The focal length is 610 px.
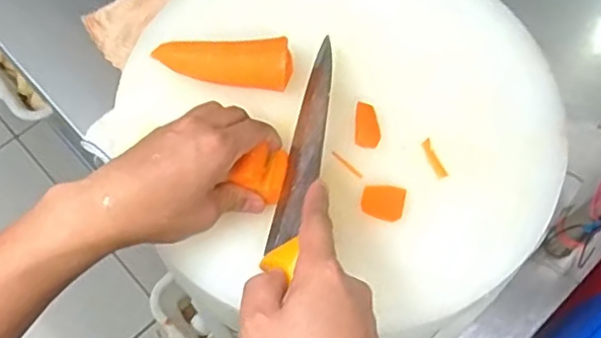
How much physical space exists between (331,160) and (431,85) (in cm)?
10.4

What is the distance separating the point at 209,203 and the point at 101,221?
7.3cm

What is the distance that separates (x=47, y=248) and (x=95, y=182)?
5.0cm

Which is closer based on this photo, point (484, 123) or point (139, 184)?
point (139, 184)

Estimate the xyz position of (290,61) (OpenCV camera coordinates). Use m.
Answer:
(-0.008, -0.090, 0.514)

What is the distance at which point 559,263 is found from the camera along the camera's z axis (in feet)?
1.876

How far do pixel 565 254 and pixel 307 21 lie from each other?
317 mm

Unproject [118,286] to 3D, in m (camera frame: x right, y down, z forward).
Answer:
(-0.400, 0.260, 1.350)

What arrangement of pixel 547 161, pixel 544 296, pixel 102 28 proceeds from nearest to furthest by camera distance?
pixel 547 161 → pixel 544 296 → pixel 102 28

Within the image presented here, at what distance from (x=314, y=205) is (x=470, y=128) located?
175mm

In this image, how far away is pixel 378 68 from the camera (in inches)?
20.00

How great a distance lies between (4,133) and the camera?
1541 millimetres

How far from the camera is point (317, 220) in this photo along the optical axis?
366 mm

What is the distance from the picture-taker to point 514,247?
458 mm

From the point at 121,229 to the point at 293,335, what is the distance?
5.07 inches

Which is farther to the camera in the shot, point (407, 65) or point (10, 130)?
point (10, 130)

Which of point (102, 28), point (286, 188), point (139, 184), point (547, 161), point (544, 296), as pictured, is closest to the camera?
point (139, 184)

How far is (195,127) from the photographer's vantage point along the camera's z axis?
1.322 feet

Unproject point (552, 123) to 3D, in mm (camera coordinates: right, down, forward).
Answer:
(201, -36, 488)

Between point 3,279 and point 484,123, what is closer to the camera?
point 3,279

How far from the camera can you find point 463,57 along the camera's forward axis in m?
0.507

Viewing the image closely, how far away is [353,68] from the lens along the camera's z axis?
20.03 inches

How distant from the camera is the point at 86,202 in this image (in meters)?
0.367
